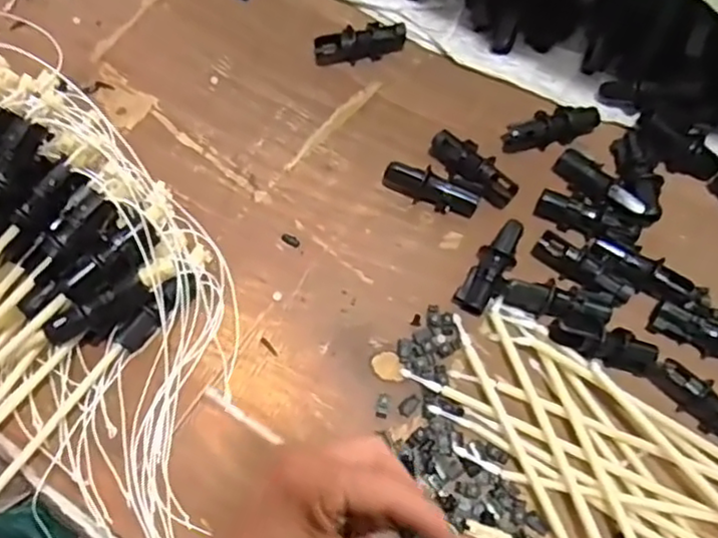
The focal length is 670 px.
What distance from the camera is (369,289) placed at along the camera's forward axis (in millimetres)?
456

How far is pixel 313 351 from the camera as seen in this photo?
17.29 inches

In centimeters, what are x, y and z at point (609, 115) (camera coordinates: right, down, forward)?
(18.1, -11.0, 51.3)

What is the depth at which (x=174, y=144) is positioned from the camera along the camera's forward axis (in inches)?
19.26

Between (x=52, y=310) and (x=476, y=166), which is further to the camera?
(x=476, y=166)

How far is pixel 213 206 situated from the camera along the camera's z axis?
474mm

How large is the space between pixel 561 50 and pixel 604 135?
78mm

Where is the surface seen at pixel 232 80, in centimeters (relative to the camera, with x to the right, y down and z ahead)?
(-9.7, -14.2, 51.3)

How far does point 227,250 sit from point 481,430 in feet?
0.68

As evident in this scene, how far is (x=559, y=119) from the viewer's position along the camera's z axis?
49.3 cm

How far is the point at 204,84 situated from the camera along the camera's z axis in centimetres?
51.0

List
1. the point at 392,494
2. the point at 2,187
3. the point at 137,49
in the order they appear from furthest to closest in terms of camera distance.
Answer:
the point at 137,49, the point at 2,187, the point at 392,494

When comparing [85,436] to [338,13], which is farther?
[338,13]

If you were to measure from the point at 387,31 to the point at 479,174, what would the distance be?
0.13 m

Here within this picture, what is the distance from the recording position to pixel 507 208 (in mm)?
484

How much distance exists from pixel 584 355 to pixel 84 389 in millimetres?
319

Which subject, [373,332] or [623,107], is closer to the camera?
[373,332]

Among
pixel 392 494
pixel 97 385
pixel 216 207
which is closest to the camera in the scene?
pixel 392 494

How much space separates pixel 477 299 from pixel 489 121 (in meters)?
0.14

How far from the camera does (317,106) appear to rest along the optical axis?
50.9 cm

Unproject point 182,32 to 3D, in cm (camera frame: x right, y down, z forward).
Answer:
(-13.9, -18.4, 52.9)

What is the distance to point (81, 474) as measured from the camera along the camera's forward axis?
396mm

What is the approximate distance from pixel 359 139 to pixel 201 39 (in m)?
0.15
